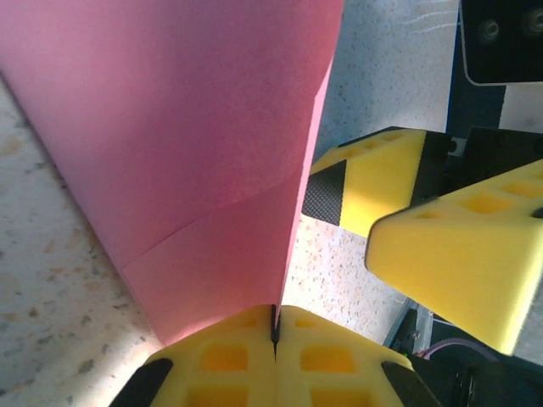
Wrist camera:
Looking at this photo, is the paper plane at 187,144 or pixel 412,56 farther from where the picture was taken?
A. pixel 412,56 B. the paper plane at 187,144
A
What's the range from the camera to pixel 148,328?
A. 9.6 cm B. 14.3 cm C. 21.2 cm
A
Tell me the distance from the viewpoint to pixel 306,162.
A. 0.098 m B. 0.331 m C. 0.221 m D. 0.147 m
A
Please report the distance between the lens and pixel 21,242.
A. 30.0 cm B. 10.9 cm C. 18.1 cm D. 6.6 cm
D
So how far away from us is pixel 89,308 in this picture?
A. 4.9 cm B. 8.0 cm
B
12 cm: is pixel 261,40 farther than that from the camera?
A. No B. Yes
A
